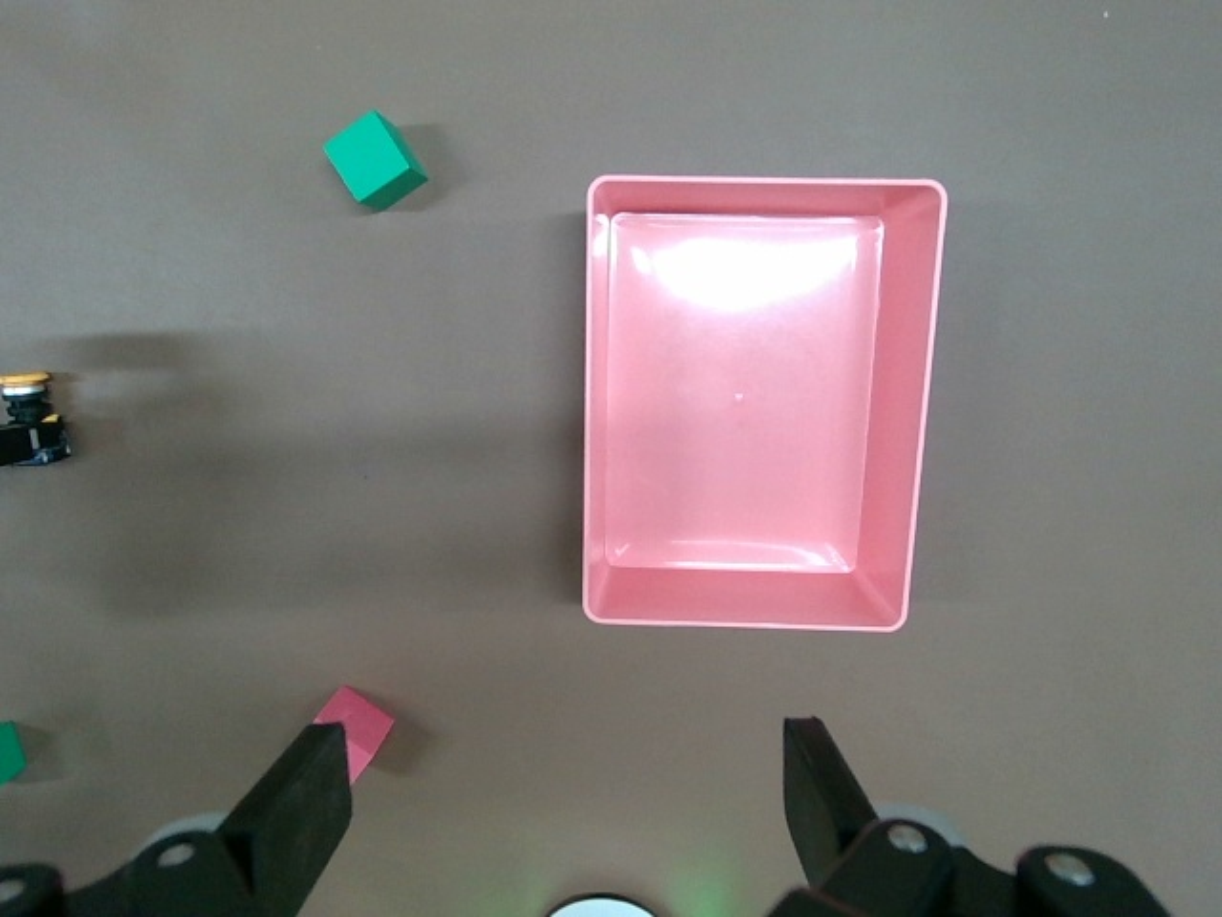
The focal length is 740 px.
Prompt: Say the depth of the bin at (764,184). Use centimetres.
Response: 49.8 centimetres

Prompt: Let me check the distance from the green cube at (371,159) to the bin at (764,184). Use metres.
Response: 0.291 metres

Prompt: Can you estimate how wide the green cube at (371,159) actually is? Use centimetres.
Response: 5.5 centimetres

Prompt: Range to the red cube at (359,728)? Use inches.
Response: 26.1 inches

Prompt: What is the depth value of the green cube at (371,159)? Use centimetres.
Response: 54.9 centimetres

